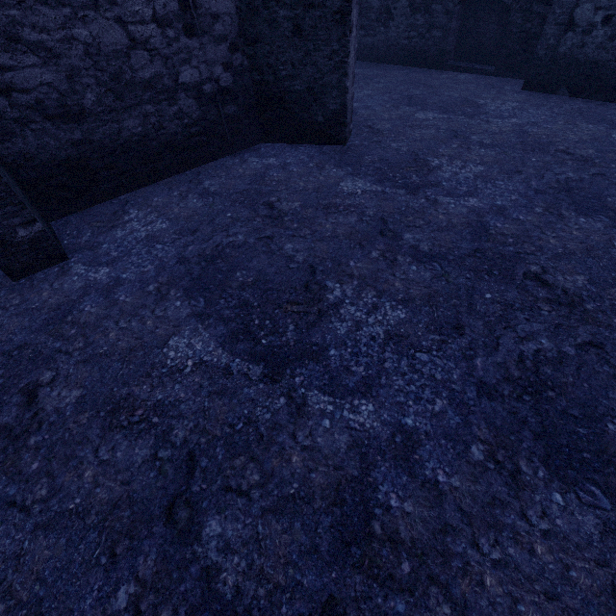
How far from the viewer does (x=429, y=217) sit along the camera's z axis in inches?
154

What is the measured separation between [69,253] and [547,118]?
326 inches

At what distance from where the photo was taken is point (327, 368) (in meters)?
2.54

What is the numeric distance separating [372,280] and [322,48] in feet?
13.0

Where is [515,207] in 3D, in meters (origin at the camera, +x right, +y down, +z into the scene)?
(2.64, -1.28, 3.91)

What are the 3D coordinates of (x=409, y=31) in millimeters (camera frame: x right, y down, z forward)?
(2905, -7917, 8812)

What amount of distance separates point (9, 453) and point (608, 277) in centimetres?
533

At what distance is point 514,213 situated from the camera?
3.83m

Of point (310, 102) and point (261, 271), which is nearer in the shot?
point (261, 271)

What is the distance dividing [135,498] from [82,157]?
4.55 metres

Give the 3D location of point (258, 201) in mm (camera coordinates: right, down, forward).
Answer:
(-717, -1539, 4457)

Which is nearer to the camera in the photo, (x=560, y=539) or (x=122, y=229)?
(x=560, y=539)

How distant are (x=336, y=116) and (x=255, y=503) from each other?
5.70 meters

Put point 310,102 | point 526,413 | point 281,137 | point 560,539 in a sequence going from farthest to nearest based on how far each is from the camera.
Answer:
point 281,137
point 310,102
point 526,413
point 560,539

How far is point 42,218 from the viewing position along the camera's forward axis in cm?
401

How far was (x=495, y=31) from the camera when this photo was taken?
777cm

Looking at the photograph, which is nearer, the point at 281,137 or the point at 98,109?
the point at 98,109

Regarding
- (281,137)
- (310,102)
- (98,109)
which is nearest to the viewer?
(98,109)

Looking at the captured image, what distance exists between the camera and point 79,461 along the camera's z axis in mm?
2168

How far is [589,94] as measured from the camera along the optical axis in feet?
20.7

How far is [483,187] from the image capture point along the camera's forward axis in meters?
4.30

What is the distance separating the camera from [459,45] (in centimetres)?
848

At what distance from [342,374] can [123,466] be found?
1.68m
